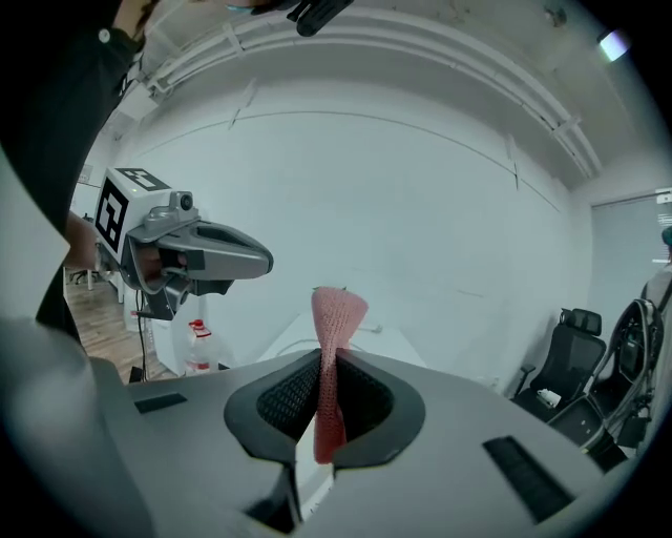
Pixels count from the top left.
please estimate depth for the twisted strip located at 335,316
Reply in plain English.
The distance from the camera to the twisted strip located at 335,316 is 0.117 meters.
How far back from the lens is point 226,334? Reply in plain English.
The z-distance from the camera to point 226,334 is 1.015 meters.
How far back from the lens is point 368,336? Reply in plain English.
The depth at point 368,336 is 0.761 meters.
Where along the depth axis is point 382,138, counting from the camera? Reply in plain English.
Point 382,138 lies at roughly 0.864 meters from the camera.
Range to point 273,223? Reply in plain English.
The z-distance from the camera to point 273,223 is 0.947 meters.
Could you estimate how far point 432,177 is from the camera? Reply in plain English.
The camera is separated from point 432,177 by 0.859 meters.
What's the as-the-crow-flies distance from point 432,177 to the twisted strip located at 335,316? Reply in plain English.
distance from point 432,177 to the twisted strip located at 335,316 is roughly 1.174 meters
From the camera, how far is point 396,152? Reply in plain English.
The estimated depth of point 396,152 from the camera is 0.866 meters.
